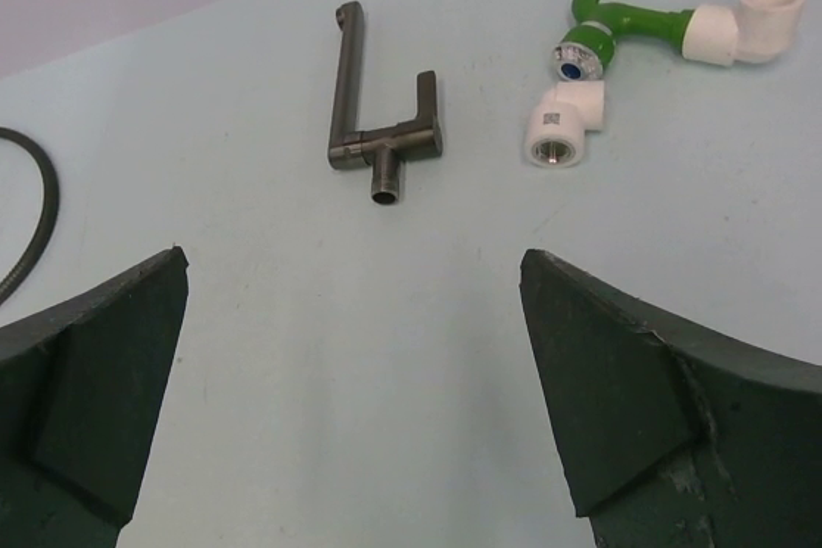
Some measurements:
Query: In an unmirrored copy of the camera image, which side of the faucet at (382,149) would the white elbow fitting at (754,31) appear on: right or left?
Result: right
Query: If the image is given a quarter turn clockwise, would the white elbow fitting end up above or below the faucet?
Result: below
